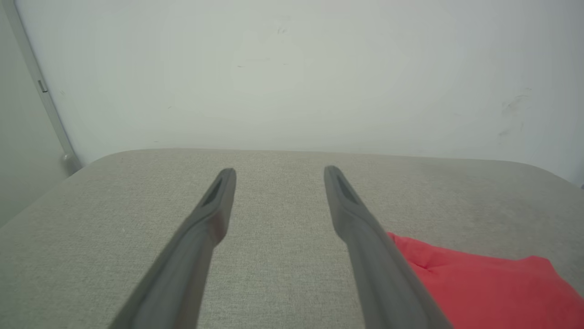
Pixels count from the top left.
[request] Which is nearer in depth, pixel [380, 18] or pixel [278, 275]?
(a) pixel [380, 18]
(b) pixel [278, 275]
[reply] b
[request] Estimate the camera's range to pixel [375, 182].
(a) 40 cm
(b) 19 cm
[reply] a
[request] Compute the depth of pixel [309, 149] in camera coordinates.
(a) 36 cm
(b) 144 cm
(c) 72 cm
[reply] c
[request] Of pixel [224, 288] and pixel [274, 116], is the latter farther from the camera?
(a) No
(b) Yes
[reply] b
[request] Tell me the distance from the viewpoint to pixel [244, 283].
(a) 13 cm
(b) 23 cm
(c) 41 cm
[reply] b
